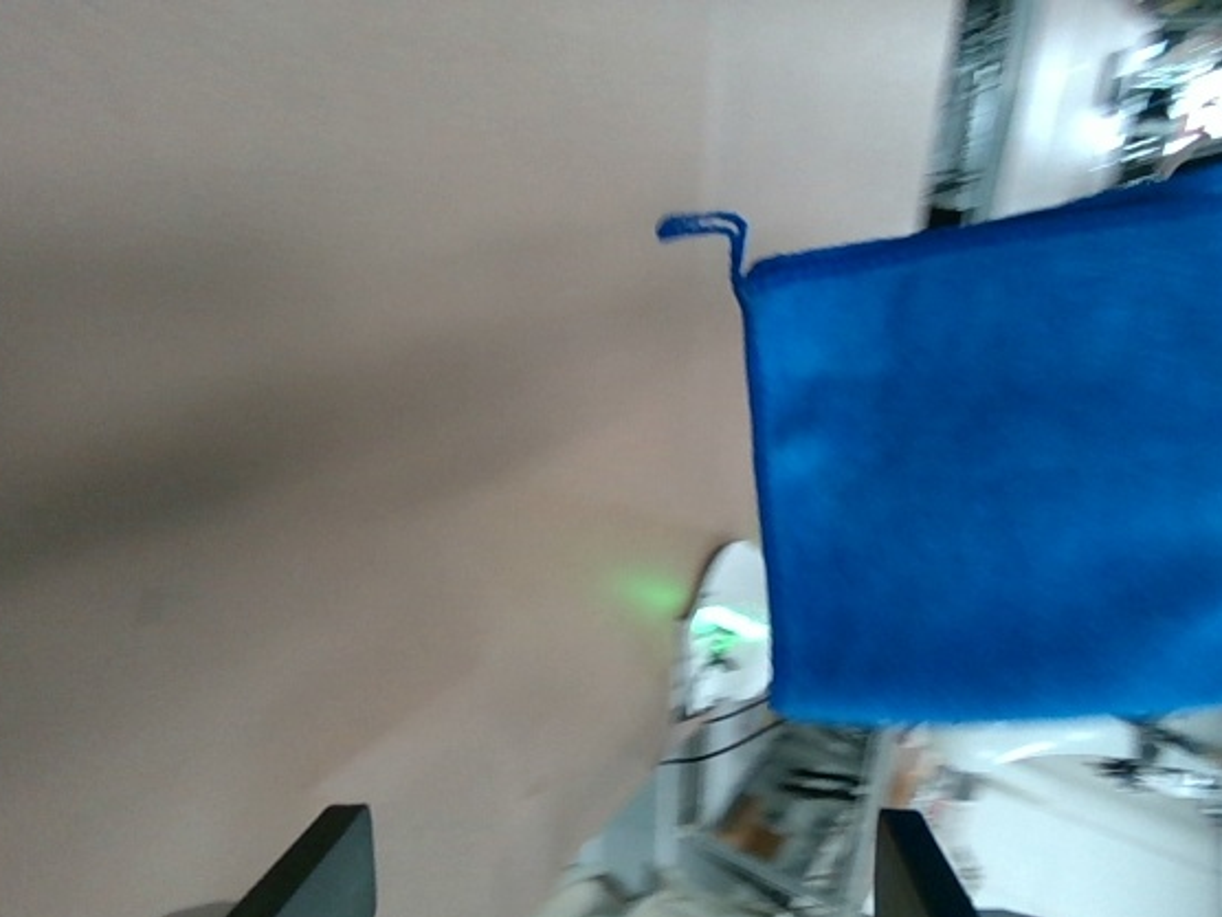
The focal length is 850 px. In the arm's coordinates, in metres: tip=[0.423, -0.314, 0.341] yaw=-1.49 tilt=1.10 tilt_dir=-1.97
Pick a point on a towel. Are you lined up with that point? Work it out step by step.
Towel: at (1034, 434)
Going straight down, the gripper lands: left of the image
Offset right in the image: about 0.159 m
Offset up in the image: about 0.037 m
Image right, in the arm's axes = (cos(yaw), sin(yaw)) = (cos(-1.49), sin(-1.49)) = (0.081, -0.997)
Image up, in the arm's axes = (-sin(yaw), cos(yaw)) = (0.997, 0.081)
Move = offset right * image right + offset up * image up = 0.159 * (0.081, -0.997) + 0.037 * (0.997, 0.081) = (0.050, -0.156) m
New position = tip + move = (0.423, -0.314) + (0.050, -0.156) = (0.473, -0.470) m
Length of the move = sqrt(0.050^2 + (-0.156)^2) = 0.164 m
Lined up (within 0.02 m)? 0.164 >= 0.02, so no
